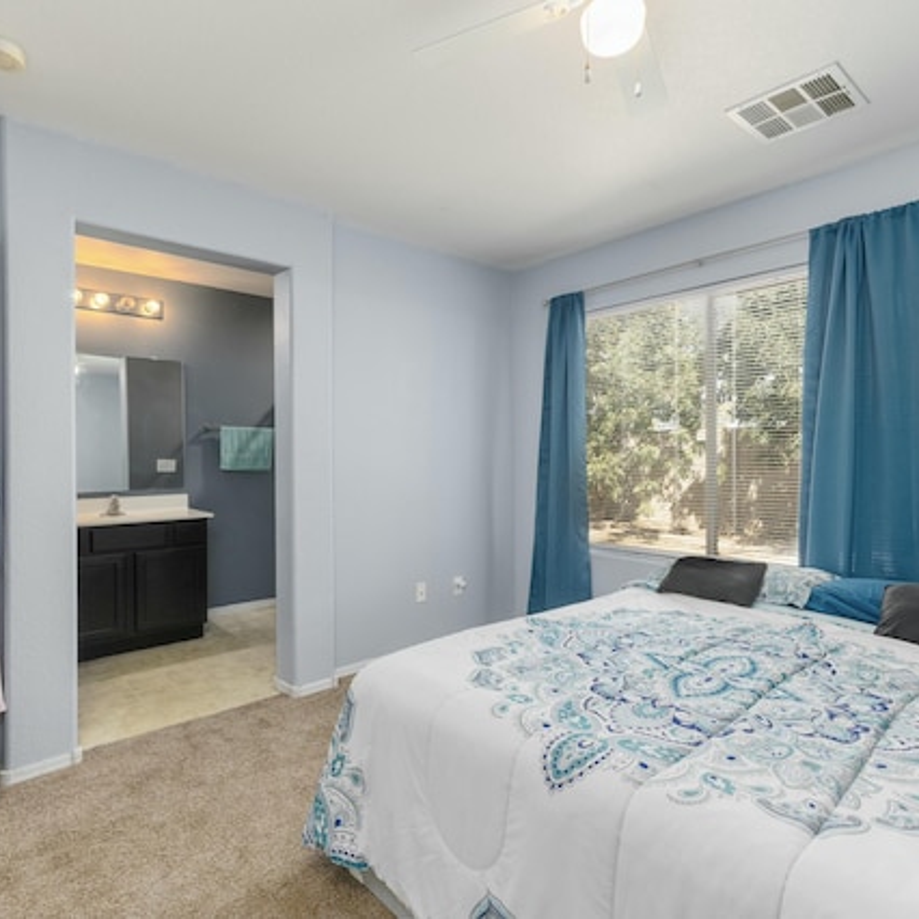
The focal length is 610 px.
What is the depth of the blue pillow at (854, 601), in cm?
243.6
